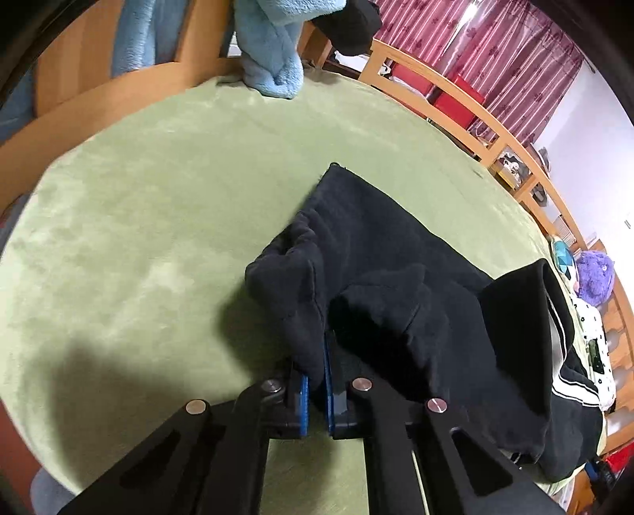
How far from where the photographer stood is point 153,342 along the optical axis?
10.4 cm

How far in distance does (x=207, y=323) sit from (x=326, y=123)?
0.399m

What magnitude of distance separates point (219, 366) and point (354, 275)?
4.00 inches

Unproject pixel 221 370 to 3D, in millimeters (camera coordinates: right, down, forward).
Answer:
(-47, 49, 112)

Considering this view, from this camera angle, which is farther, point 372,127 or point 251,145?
point 372,127

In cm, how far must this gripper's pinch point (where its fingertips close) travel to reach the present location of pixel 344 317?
2.3

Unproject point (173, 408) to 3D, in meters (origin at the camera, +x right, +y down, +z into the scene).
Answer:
(-0.067, 0.063, 0.090)

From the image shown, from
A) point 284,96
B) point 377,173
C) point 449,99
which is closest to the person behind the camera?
point 377,173

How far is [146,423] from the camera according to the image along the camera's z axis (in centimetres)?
8.0

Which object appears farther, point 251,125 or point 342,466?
point 251,125

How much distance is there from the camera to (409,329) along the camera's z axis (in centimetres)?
14.4

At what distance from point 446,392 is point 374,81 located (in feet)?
3.653

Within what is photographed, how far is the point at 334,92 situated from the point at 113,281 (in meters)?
0.762

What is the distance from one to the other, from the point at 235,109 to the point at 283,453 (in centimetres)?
40.1

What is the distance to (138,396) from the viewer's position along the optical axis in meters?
0.085

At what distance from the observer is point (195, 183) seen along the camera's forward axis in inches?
6.96

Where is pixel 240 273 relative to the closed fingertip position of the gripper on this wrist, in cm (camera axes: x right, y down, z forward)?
(-4.6, -3.6, 1.9)

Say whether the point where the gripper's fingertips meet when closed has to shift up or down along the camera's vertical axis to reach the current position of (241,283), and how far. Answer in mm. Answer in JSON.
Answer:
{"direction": "up", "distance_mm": 30}

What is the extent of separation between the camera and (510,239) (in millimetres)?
487

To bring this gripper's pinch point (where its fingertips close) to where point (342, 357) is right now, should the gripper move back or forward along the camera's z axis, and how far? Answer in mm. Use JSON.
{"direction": "back", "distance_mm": 39}

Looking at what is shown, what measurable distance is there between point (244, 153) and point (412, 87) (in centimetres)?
190.5

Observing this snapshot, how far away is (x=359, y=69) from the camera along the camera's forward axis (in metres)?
1.260

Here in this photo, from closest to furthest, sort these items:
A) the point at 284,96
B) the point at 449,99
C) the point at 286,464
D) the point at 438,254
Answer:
the point at 286,464 → the point at 438,254 → the point at 284,96 → the point at 449,99

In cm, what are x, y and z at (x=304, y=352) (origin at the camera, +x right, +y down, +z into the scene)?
(-0.3, 3.0, 9.2)

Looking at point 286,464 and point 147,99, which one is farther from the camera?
point 147,99

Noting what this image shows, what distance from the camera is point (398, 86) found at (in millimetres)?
752

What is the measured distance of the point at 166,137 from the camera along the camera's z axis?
197 mm
